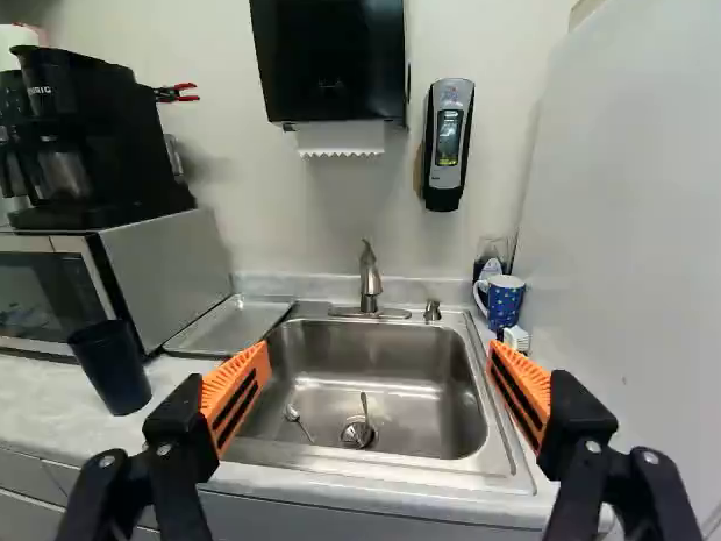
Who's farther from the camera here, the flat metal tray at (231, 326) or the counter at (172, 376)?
The flat metal tray

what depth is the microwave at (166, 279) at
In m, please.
0.719 m

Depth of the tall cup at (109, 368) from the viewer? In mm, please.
498 mm

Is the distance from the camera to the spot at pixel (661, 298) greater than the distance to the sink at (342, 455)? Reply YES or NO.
NO

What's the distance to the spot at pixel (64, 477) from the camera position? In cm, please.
49.8 cm

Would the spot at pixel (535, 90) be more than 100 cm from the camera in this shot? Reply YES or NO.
NO

